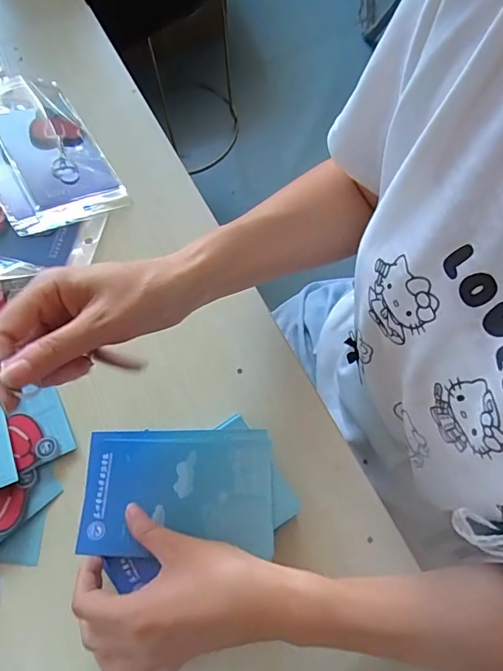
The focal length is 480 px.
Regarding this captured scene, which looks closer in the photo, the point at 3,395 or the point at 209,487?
the point at 3,395

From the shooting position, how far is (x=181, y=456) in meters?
0.356

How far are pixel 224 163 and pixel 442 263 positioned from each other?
1.351m

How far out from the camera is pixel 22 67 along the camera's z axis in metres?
0.560

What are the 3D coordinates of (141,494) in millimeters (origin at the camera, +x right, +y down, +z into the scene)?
(-80, 116, 347)

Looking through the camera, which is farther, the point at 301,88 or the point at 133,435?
the point at 301,88

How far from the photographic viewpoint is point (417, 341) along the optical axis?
0.959ft

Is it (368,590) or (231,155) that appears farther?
(231,155)

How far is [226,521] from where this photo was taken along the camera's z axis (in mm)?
339

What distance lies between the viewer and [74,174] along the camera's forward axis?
0.472 meters

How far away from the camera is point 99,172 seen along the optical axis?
476 mm

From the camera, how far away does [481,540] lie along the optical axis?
0.270 m

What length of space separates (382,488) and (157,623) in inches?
10.08

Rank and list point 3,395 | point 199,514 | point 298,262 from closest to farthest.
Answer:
point 3,395, point 199,514, point 298,262

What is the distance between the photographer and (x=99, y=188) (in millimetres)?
473

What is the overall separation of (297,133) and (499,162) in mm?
1515

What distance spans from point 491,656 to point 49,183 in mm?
509

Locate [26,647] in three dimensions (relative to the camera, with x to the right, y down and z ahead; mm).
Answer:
(-163, 225, 341)

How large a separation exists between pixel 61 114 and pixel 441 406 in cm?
50.1

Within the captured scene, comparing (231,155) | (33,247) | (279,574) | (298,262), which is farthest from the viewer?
(231,155)

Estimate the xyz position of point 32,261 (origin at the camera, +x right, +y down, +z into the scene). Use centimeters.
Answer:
(-20.3, -6.8, 43.2)

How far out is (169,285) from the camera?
29.3 cm

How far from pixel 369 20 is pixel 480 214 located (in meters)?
1.781
